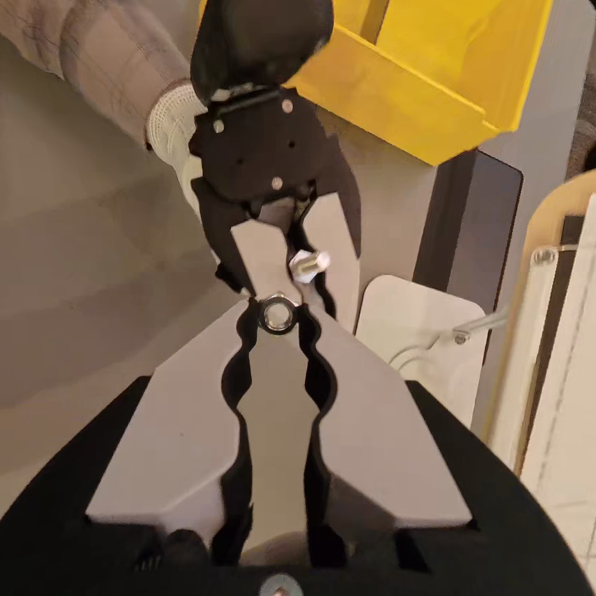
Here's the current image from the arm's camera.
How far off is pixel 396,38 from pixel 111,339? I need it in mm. 453
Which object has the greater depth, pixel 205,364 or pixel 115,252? pixel 115,252
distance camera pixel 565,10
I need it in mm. 564
